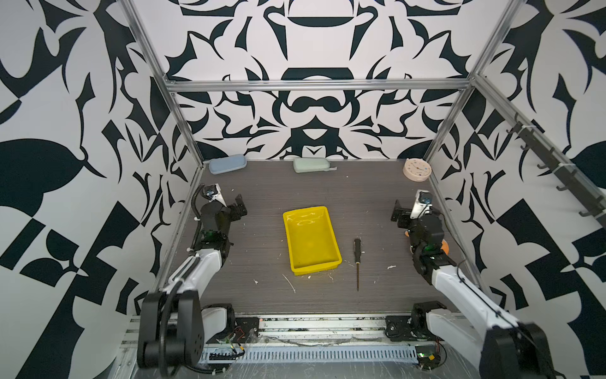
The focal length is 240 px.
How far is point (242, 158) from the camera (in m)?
1.201
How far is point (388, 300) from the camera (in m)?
0.818
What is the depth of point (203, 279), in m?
0.534
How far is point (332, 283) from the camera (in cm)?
85.2
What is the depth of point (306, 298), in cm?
81.7
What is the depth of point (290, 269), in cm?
81.2
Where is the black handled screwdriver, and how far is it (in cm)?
(357, 244), 92.3 cm
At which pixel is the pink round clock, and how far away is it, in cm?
(416, 169), 116.5 cm
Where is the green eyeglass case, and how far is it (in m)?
(300, 165), 1.171 m
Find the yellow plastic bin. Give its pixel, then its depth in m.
(312, 246), 0.930 m
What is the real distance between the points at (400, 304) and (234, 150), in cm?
99.3
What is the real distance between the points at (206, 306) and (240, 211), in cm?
29.4
